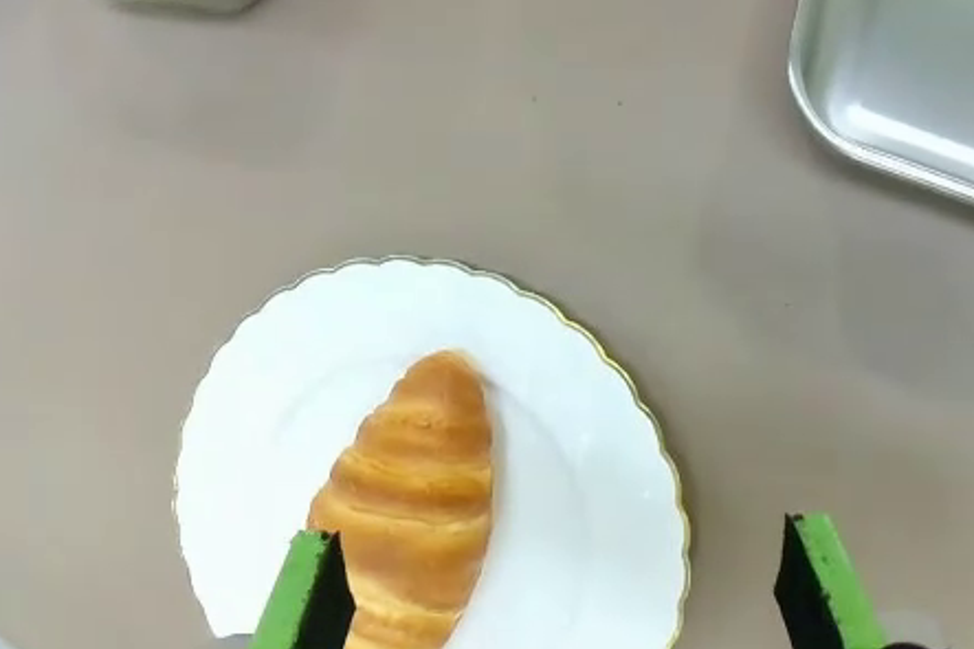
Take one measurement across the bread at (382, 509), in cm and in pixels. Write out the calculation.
Physical span ≈ 6.5 cm
Opposite edges: (328, 479), (482, 565)
Span in the image = √((482 - 328)² + (565 - 479)²) = 176 px
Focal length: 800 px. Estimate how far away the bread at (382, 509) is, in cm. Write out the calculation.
Depth = focal length × physical span / span in the image = 800 × 6.5 / 176 = 29.5 cm
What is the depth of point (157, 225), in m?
0.34
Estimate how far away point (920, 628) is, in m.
0.10
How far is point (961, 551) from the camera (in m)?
0.25
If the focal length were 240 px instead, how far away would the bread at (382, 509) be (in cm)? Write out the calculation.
Depth = focal length × physical span / span in the image = 240 × 6.5 / 176 = 8.9 cm
